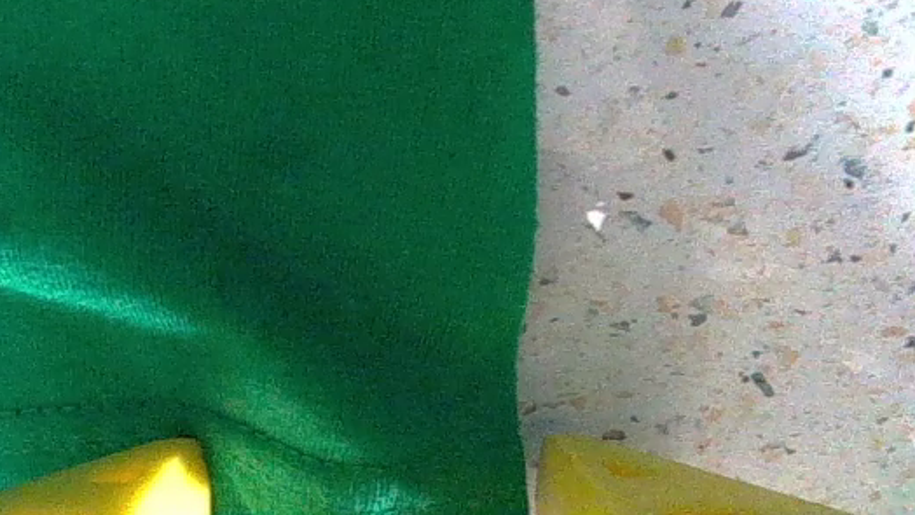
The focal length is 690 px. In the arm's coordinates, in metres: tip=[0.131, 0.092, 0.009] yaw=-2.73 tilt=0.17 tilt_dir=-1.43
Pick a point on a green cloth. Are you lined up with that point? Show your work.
Green cloth: pixel (166, 70)
Going straight down, the gripper lands at: (370, 472)
Gap right in the image ≈ -0.022 m
Gap up in the image ≈ 0.054 m
Image right, in the arm's axes = (cos(yaw), sin(yaw)) = (cos(-2.73), sin(-2.73)) = (-0.916, -0.400)
Image up, in the arm's axes = (-sin(yaw), cos(yaw)) = (0.400, -0.916)
Move = gap right × image right + gap up × image up = -0.022 × (-0.916, -0.400) + 0.054 × (0.400, -0.916) = (0.042, -0.041) m
Goal = tip + move = (0.131, 0.092) + (0.042, -0.041) = (0.173, 0.051) m
Distance to move = √(0.042² + (-0.041)²) = 0.059 m
Lined up (within 0.02 m)? 0.059 ≥ 0.02, so no
